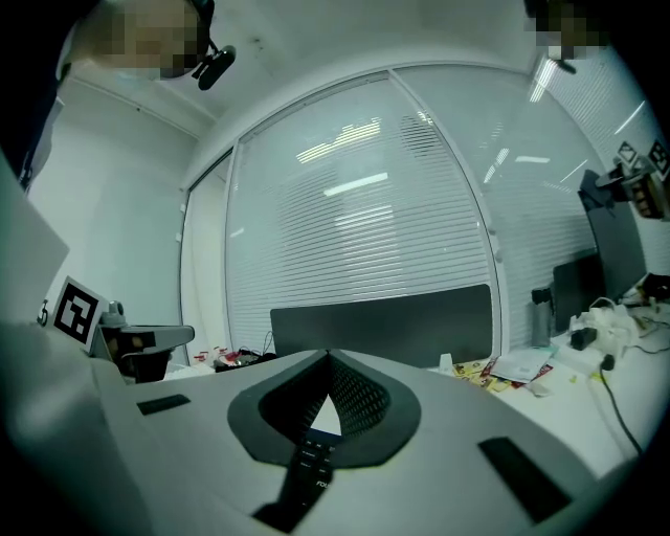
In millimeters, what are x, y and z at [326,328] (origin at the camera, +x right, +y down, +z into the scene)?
(-24, 198, 534)

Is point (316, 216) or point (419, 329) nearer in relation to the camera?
point (419, 329)

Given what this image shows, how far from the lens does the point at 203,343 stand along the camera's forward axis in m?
1.374

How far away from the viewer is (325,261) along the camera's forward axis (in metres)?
0.592

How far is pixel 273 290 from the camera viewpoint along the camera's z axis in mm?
671

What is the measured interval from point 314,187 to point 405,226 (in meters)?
0.424

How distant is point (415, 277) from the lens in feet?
1.541

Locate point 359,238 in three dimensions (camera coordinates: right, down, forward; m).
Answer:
(0.095, -0.120, 0.552)

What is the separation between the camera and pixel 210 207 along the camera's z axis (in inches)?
44.63

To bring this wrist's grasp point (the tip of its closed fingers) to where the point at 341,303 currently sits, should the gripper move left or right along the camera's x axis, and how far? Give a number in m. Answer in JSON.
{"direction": "right", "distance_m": 0.038}

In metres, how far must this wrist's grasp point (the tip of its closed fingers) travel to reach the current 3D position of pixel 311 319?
0.473

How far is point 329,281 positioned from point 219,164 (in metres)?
1.543

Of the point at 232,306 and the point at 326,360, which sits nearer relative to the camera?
the point at 326,360

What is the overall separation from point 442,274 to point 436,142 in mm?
537

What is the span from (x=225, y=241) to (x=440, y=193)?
3.606ft

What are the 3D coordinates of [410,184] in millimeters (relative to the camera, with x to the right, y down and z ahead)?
(283, -317, 497)

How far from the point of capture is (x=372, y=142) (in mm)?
570

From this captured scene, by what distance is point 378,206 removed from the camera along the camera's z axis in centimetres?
53.7

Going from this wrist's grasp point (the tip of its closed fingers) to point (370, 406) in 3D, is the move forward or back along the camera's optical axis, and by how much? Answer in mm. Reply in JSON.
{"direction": "back", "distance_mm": 45}

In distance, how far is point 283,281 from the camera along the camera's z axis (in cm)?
65.6

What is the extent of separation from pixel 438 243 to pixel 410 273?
5.32 inches

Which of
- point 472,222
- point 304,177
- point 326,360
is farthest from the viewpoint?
point 304,177

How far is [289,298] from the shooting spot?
63.5cm

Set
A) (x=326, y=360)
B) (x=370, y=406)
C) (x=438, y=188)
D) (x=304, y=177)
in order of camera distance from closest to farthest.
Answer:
(x=370, y=406) < (x=326, y=360) < (x=438, y=188) < (x=304, y=177)

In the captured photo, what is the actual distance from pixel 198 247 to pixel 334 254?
4.818 ft

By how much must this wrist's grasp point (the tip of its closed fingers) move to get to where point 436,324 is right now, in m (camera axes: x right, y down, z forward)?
(0.311, 0.101, 0.300)
